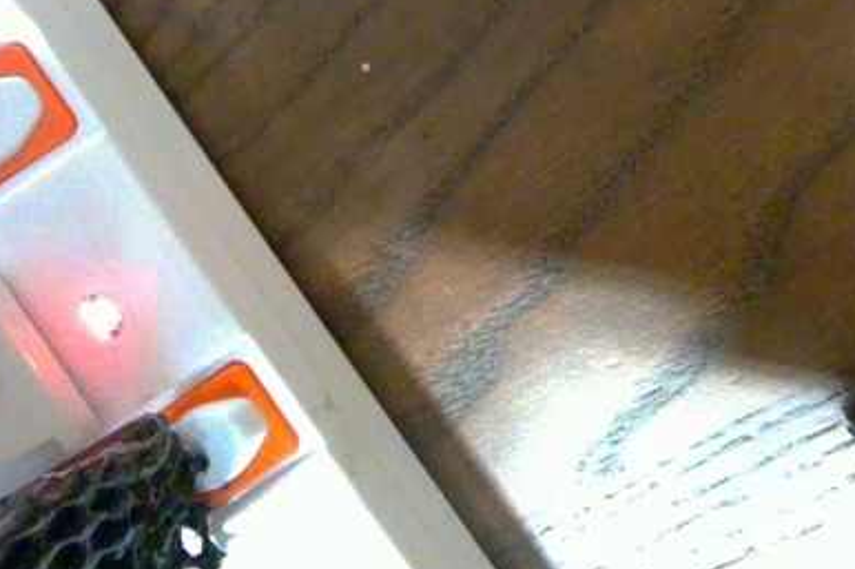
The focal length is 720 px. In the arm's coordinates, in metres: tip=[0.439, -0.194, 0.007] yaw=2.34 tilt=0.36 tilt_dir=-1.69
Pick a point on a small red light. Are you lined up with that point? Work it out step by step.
Small red light: pixel (96, 315)
Where the gripper would land: (528, 404)
Gap right in the picture ≈ -0.056 m
Gap up in the picture ≈ 0.017 m
Picture right, in the arm's axes = (cos(yaw), sin(yaw)) = (cos(2.34), sin(2.34)) = (-0.696, 0.718)
Picture up, in the arm's axes = (-sin(yaw), cos(yaw)) = (-0.718, -0.696)
Move = gap right × picture right + gap up × picture up = -0.056 × (-0.696, 0.718) + 0.017 × (-0.718, -0.696) = (0.027, -0.052) m
New position = tip + move = (0.439, -0.194) + (0.027, -0.052) = (0.466, -0.246) m
Length of the move = √(0.027² + (-0.052)²) = 0.059 m
Lined up (within 0.02 m)? 0.059 ≥ 0.02, so no
